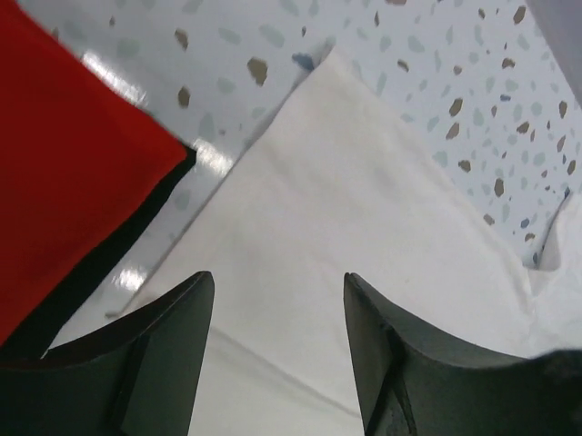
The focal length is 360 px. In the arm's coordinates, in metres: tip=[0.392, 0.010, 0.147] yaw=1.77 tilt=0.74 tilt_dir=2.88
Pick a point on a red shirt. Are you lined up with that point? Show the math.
Red shirt: pixel (64, 172)
Spot straight below the gripper: (215, 221)
Gap right in the image ≈ -0.079 m
Gap up in the image ≈ 0.043 m
Image right, in the arm's axes = (cos(yaw), sin(yaw)) = (cos(1.77), sin(1.77)) = (-0.198, 0.980)
Image up, in the arm's axes = (-sin(yaw), cos(yaw)) = (-0.980, -0.198)
Move = gap right × image right + gap up × image up = -0.079 × (-0.198, 0.980) + 0.043 × (-0.980, -0.198) = (-0.026, -0.086) m
New position = tip + move = (0.392, 0.010) + (-0.026, -0.086) = (0.366, -0.076) m
Length of the move = √((-0.026)² + (-0.086)²) = 0.090 m
Lined up (within 0.02 m)? 0.090 ≥ 0.02, so no
